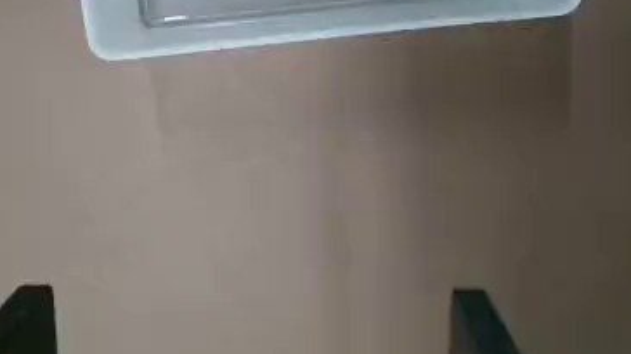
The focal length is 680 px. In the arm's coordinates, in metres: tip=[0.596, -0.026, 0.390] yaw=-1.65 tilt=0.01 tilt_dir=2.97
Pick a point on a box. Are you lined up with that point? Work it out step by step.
Box: pixel (325, 23)
Spot straight below the gripper: (291, 76)
Error right in the image ≈ 0.025 m
Error up in the image ≈ 0.046 m
Image right, in the arm's axes = (cos(yaw), sin(yaw)) = (cos(-1.65), sin(-1.65)) = (-0.079, -0.997)
Image up, in the arm's axes = (-sin(yaw), cos(yaw)) = (0.997, -0.079)
Move = error right × image right + error up × image up = 0.025 × (-0.079, -0.997) + 0.046 × (0.997, -0.079) = (0.044, -0.029) m
Target = tip + move = (0.596, -0.026) + (0.044, -0.029) = (0.640, -0.055) m
Length of the move = √(0.044² + (-0.029)²) = 0.053 m
Lined up (within 0.02 m)? 0.053 ≥ 0.02, so no
